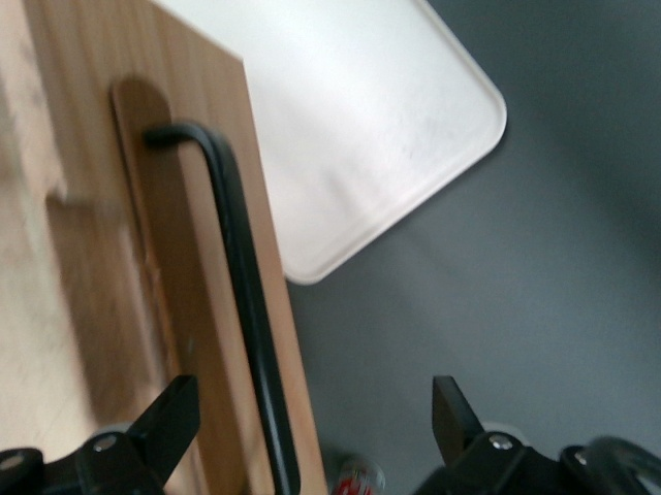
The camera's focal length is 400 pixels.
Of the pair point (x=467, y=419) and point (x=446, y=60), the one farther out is point (x=446, y=60).
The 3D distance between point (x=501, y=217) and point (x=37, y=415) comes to 0.360 m.
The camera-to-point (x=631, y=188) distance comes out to 0.338 m.
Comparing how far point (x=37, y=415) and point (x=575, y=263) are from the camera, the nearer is point (x=37, y=415).
